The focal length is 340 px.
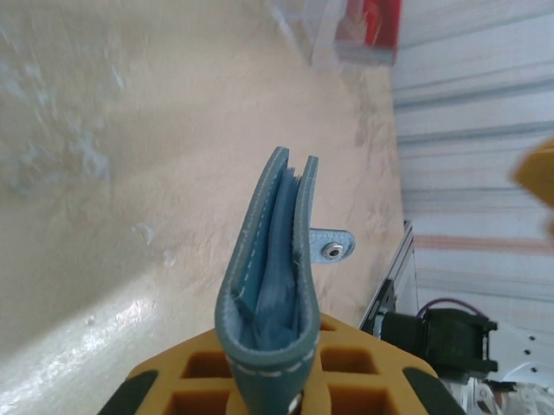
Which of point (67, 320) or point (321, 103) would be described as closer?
point (67, 320)

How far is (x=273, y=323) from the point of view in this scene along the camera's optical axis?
0.200 ft

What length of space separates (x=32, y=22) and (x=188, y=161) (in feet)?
0.31

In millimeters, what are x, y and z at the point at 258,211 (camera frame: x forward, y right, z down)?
(74, -3, 1)

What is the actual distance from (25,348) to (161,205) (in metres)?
0.09

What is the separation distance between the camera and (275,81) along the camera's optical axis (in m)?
0.28

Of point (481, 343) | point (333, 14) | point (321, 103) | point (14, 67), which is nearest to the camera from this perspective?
point (14, 67)

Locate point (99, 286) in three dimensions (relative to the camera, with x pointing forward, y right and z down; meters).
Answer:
(0.157, -0.082, 0.038)

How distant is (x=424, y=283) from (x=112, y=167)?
0.77 metres

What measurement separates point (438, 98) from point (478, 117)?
0.08 meters

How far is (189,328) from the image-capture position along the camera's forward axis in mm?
204

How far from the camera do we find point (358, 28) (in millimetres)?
302

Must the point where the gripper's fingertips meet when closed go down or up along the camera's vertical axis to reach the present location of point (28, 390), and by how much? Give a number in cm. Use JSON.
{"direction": "down", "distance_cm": 4.0}

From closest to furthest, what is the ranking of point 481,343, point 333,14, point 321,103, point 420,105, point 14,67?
point 14,67
point 333,14
point 321,103
point 481,343
point 420,105

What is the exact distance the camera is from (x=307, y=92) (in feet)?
1.09

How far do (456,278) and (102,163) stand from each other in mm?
773

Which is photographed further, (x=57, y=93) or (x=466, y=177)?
(x=466, y=177)

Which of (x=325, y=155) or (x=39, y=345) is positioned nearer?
(x=39, y=345)

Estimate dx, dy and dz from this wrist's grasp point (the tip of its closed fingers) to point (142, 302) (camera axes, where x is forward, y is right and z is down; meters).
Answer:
(0.083, -0.070, 0.017)

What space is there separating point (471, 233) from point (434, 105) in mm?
271

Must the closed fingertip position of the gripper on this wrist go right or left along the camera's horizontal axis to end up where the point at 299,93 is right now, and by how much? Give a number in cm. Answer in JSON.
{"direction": "right", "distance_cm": 2.3}

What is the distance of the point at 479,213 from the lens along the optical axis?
66.1 centimetres

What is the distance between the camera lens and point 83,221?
0.496ft

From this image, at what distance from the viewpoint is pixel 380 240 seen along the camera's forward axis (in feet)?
1.78

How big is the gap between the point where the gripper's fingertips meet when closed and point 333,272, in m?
0.30

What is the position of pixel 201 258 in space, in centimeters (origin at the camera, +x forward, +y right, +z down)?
(21.3, -4.5, 3.3)

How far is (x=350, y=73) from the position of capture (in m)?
0.43
